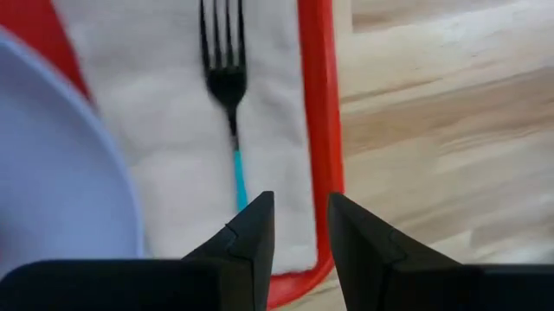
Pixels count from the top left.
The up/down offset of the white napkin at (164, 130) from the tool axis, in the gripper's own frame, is 1.2 cm up.
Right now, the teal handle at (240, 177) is 9.8 cm from the gripper tips.
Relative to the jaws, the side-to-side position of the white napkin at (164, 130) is 8.1 cm left.
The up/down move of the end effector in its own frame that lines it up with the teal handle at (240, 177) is 2.6 cm down.
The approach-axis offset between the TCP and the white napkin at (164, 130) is 7.2 cm.
